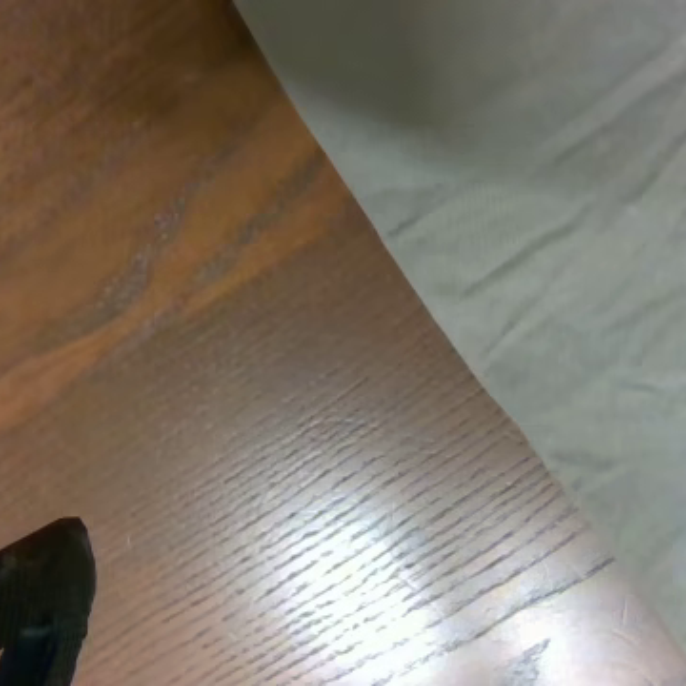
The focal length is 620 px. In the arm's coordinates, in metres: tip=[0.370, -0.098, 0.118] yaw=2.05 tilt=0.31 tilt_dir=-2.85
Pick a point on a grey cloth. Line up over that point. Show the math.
Grey cloth: pixel (679, 183)
Where the gripper would land: (374, 396)
Offset right in the picture ≈ 0.094 m
Offset up in the picture ≈ 0.071 m
Picture right, in the arm's axes = (cos(yaw), sin(yaw)) = (cos(2.05), sin(2.05)) = (-0.461, 0.887)
Picture up, in the arm's axes = (-sin(yaw), cos(yaw)) = (-0.887, -0.461)
Move = offset right × picture right + offset up × picture up = 0.094 × (-0.461, 0.887) + 0.071 × (-0.887, -0.461) = (-0.106, 0.051) m
Goal = tip + move = (0.370, -0.098) + (-0.106, 0.051) = (0.264, -0.047) m
Distance to move = √((-0.106)² + 0.051²) = 0.118 m
Lined up to begin with (within 0.02 m)? 0.118 ≥ 0.02, so no
